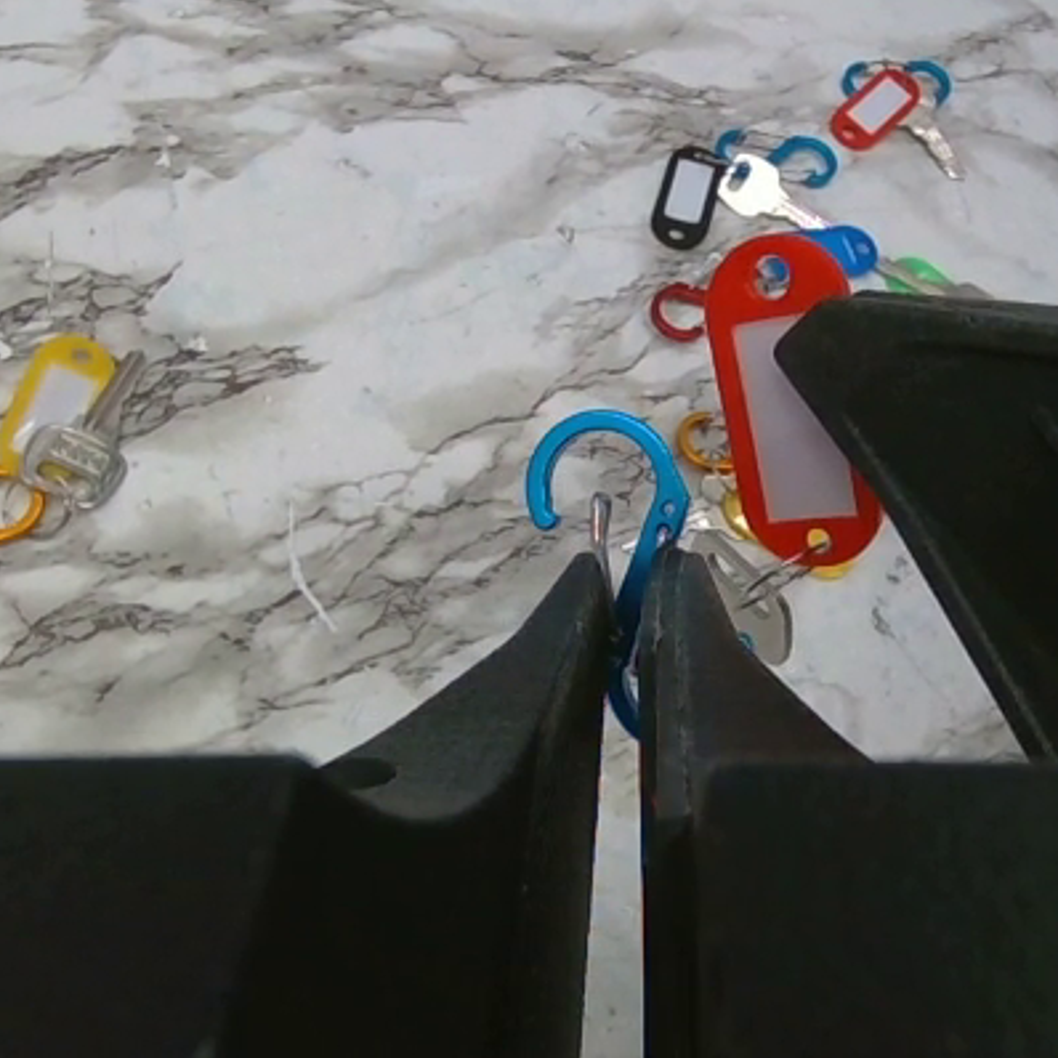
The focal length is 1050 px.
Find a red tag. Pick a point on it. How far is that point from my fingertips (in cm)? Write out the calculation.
Where the fingertips would meet: at (631, 577), depth ≈ 14.9 cm
Red tag: at (812, 511), depth ≈ 15.0 cm
Ahead = object depth - fingertip depth = 15.0 - 14.9 = 0.1 cm
Right of the fingertips ≈ 2.6 cm
Down from the fingertips ≈ -0.9 cm
Straight-line distance = √(ahead² + right² + down²) = √(0.1² + 2.6² + (-0.9)²) = 2.8 cm
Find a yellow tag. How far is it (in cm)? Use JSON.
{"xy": [67, 373], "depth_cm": 30.4}
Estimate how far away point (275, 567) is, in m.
0.301
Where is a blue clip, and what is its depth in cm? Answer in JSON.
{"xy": [859, 73], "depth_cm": 46.6}
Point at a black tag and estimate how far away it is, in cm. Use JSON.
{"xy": [681, 213], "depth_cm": 39.8}
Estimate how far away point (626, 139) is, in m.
0.412
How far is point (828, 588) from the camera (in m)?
0.344
